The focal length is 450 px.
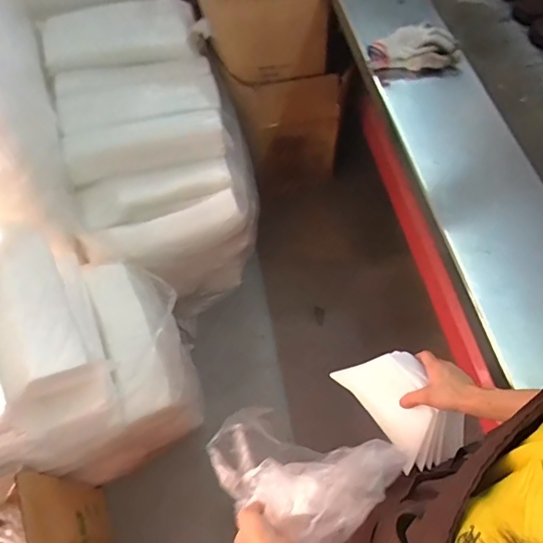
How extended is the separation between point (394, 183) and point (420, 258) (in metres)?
0.24

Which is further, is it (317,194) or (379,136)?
(317,194)

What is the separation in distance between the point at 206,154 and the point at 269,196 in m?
0.31

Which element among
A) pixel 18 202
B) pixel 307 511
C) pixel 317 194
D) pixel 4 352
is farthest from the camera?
pixel 317 194

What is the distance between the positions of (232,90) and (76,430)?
1098 mm

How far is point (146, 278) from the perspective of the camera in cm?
122.1

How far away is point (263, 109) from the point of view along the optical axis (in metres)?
1.43

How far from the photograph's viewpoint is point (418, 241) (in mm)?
1273

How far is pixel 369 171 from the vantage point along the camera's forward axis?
1.43 m

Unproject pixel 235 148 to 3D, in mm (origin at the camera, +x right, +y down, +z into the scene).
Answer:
(-106, -369, 1380)

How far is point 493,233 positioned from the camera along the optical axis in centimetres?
78.0

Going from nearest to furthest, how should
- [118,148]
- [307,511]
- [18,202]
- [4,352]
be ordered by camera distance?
[307,511] → [4,352] → [18,202] → [118,148]

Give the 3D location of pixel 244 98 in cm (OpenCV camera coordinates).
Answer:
(-8.3, -54.4, 145.1)

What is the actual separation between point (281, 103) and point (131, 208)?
55.7 centimetres

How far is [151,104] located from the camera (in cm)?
135.2

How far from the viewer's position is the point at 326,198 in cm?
150.2

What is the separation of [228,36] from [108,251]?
73.0cm

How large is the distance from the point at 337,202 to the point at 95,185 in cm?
73.9

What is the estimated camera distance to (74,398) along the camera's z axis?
91.8cm

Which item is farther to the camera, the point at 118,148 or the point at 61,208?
the point at 118,148

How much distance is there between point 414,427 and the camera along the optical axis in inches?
25.44

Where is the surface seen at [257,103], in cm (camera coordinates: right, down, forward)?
(-4.2, -51.8, 141.8)

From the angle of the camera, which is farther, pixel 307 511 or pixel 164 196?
pixel 164 196
